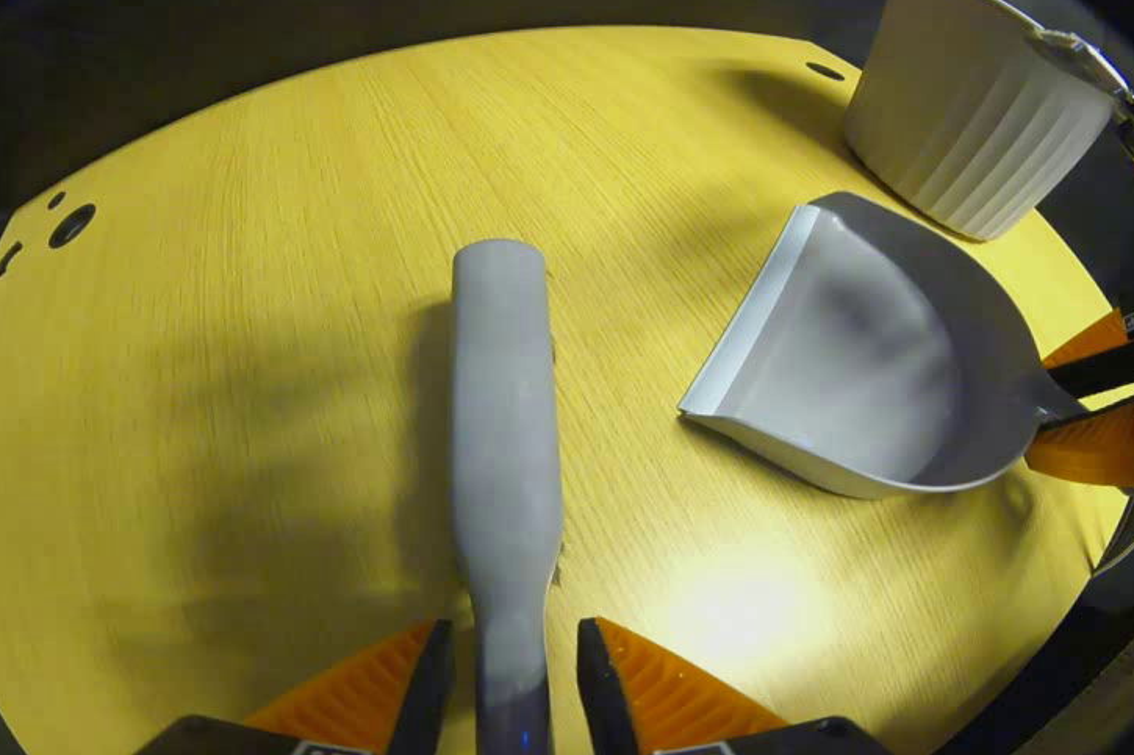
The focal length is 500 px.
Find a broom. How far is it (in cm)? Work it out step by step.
Position in the image: (504, 433)
Edges: (464, 574), (555, 573)
Apparent size = √((555 − 464)² + (574 − 573)²) = 91 px
Actual size ≈ 2.6 cm
Distance = focal length × actual size ÷ apparent size = 500 × 2.6 ÷ 91 = 14.3 cm
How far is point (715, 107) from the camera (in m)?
0.304
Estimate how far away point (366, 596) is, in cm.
16.5
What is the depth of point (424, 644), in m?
0.126
